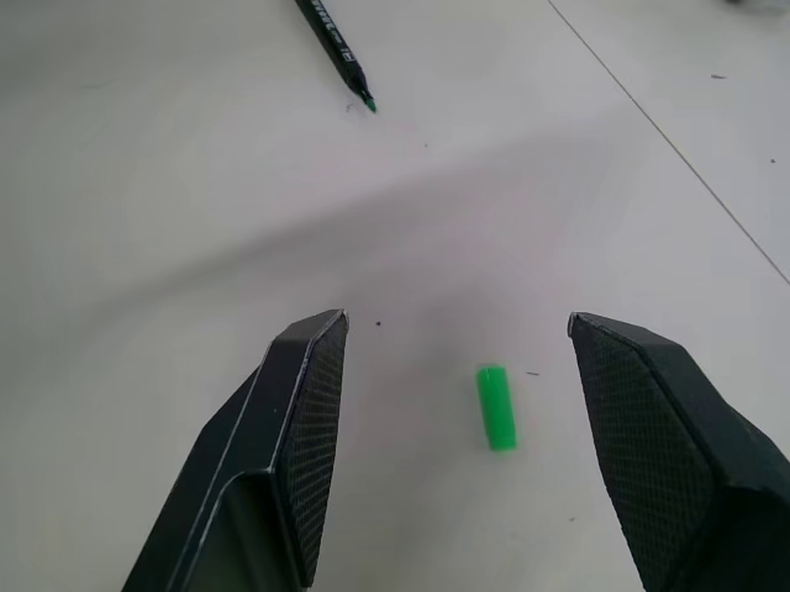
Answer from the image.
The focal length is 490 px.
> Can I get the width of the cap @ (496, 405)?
1.2 centimeters
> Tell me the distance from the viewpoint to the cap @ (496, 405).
17.4 centimeters
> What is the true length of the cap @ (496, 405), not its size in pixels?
3.2 centimeters
